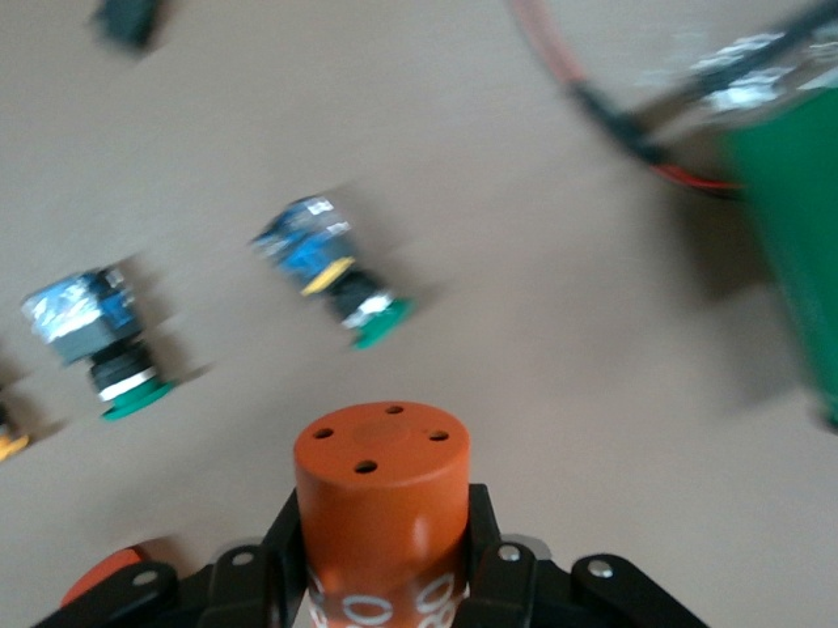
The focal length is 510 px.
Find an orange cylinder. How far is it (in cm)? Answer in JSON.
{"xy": [382, 467], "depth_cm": 11.6}
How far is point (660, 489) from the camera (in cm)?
31.8
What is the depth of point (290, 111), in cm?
25.5
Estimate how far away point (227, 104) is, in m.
0.26
